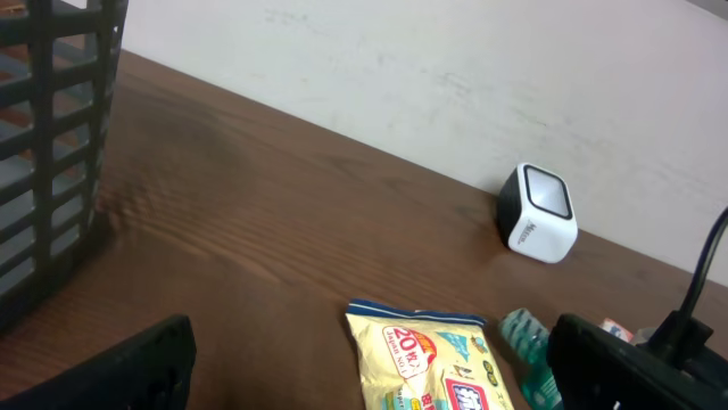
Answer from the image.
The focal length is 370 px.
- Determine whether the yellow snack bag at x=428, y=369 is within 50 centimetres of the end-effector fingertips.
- yes
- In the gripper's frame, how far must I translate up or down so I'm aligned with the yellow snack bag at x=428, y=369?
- down by 14.2 centimetres
